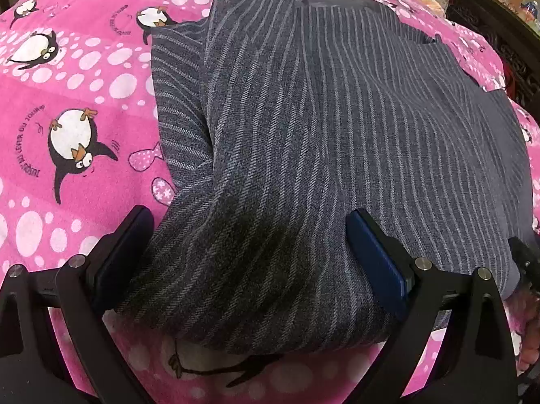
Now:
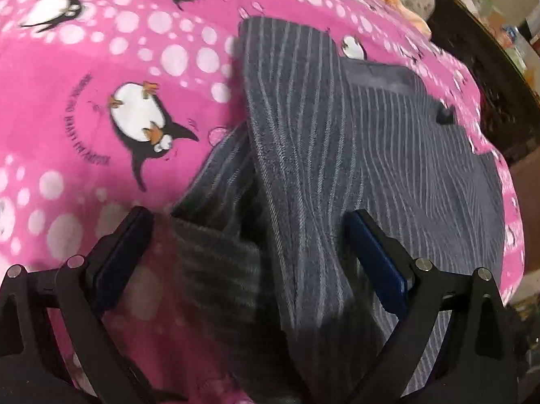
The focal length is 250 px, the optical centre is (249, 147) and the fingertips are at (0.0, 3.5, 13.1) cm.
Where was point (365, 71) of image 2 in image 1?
out of view
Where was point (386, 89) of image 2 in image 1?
[347, 7]
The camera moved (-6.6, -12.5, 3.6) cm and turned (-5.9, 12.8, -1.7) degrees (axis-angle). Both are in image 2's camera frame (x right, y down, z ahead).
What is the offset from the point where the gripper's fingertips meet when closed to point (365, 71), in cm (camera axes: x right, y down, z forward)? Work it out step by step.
Match in image 1: out of view, so can't triangulate
Depth ≈ 20.3 cm
Right of the camera ≈ 10.5 cm
Down from the camera ≈ -6.9 cm
From the fingertips = (right, down, depth) - fingertips = (10.5, -6.9, 20.3) - (0.0, 3.5, 13.1) = (10.5, -10.4, 7.2) cm
Between the fingers? no
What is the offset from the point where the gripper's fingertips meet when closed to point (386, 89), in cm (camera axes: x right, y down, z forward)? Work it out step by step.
Match in image 1: (347, 7)
Lens distortion: too large to triangulate
Depth ≈ 19.9 cm
Right of the camera ≈ 12.4 cm
Down from the camera ≈ -5.2 cm
From the fingertips = (right, down, depth) - fingertips = (12.4, -5.2, 19.9) - (0.0, 3.5, 13.1) = (12.4, -8.7, 6.8) cm
Between the fingers? no
